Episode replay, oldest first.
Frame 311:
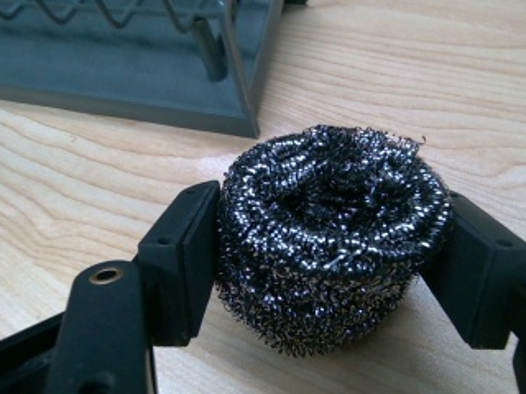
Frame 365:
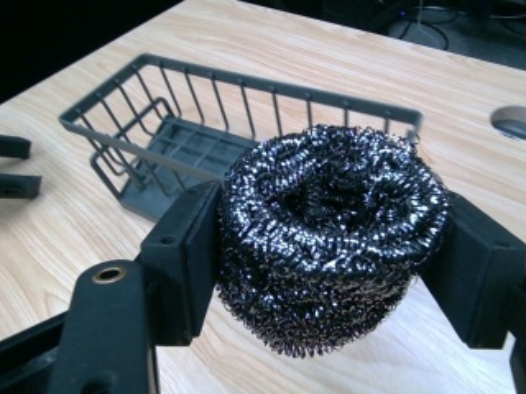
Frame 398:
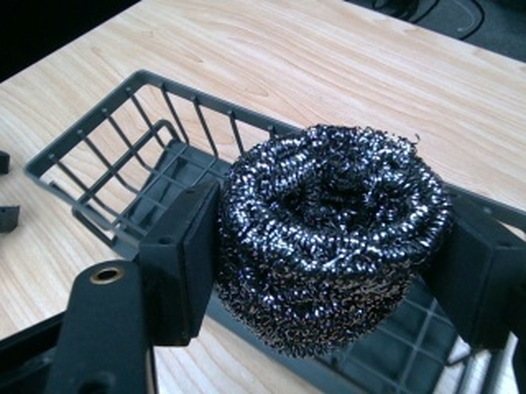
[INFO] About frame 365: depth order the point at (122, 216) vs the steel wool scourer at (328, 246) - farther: the point at (122, 216)
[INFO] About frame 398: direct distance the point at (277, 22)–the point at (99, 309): 16.7in
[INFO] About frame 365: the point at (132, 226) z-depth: 12.7in
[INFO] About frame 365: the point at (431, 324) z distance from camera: 8.8in
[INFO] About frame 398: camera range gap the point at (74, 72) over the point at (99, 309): 14.4in
